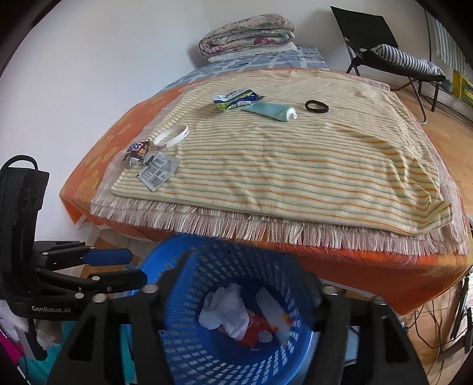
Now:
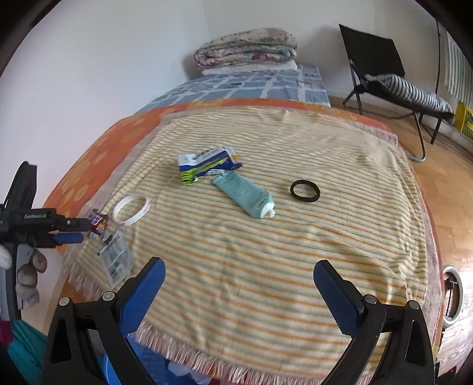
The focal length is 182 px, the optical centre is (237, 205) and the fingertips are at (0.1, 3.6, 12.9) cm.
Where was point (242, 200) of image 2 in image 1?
[270, 112]
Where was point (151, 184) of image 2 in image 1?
[187, 120]
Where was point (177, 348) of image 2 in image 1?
[225, 221]
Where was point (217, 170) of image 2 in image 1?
[245, 102]
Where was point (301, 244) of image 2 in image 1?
[322, 131]
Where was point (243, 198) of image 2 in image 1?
[270, 111]
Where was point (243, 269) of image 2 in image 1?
[280, 146]
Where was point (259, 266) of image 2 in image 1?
[293, 142]
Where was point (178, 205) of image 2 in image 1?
[216, 125]
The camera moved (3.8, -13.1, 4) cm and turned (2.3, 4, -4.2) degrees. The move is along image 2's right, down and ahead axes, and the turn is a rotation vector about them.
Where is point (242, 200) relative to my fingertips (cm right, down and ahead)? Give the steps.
Same point in image 1: (270, 112)
Lens distortion: too large to triangulate
Estimated depth: about 23.8 cm
Right of the camera = (x - centre x) * depth / focal length = (242 - 237) * 23.8 / 182 = 0.7 cm
Down from the camera = (y - centre y) * depth / focal length = (200 - 205) * 23.8 / 182 = -0.7 cm
From the fingertips = (right, down, depth) - fingertips = (0.7, -0.7, 23.8) - (0.1, 3.6, 12.9) = (0.6, -4.3, 10.9) cm
Between the fingers? no
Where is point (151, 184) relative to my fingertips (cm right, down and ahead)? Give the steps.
Same point in image 1: (187, 120)
Lens distortion: too large to triangulate
Estimated depth: about 29.4 cm
Right of the camera: about -15.3 cm
Down from the camera: about -3.8 cm
From the fingertips = (right, down, depth) - fingertips = (-15.3, -3.8, 29.4) - (0.1, 3.6, 12.9) = (-15.4, -7.4, 16.5) cm
Between the fingers? no
